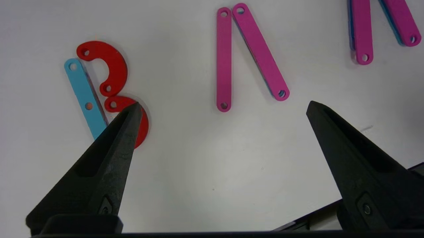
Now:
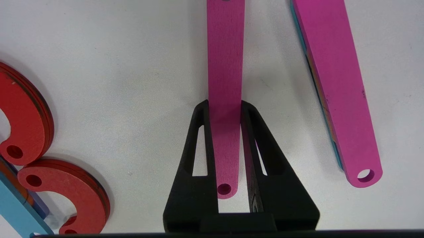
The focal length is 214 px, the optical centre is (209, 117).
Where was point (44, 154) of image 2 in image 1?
[118, 94]
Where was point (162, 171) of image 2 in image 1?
[180, 101]
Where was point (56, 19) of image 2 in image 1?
[140, 28]
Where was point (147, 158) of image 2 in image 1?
[173, 94]
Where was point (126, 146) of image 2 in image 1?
[162, 87]
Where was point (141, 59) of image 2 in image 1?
[174, 43]
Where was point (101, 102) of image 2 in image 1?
[153, 64]
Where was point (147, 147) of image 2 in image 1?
[173, 87]
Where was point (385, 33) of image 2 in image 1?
[273, 31]
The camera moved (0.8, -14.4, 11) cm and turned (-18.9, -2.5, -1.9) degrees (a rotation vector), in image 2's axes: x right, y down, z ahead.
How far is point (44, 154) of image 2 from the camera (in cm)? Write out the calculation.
In image 1: (118, 94)
Lens distortion: small
Without the rotation = (118, 94) rotated by (18.9, 2.5, 1.9) degrees = (123, 15)
Disparity in y = 15 − 154 = -139 px
Pixels from centre = 15 − 117 = -102 px
Depth = (focal length × move down − pixels from centre × move ahead) / disparity = (214 × (-14.4) − (-102) × 11) / (-139) = (-3081.6 − (-1122)) / (-139) = -1959.6 / (-139) = 14.1 cm
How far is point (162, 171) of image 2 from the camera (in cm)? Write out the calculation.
In image 1: (180, 101)
Lens distortion: small
Without the rotation = (180, 101) rotated by (18.9, 2.5, 1.9) degrees = (189, 25)
Disparity in y = 25 − 171 = -146 px
Pixels from centre = 25 − 117 = -92 px
Depth = (focal length × move down − pixels from centre × move ahead) / disparity = (214 × (-14.4) − (-92) × 11) / (-146) = (-3081.6 − (-1012)) / (-146) = -2069.6 / (-146) = 14.2 cm
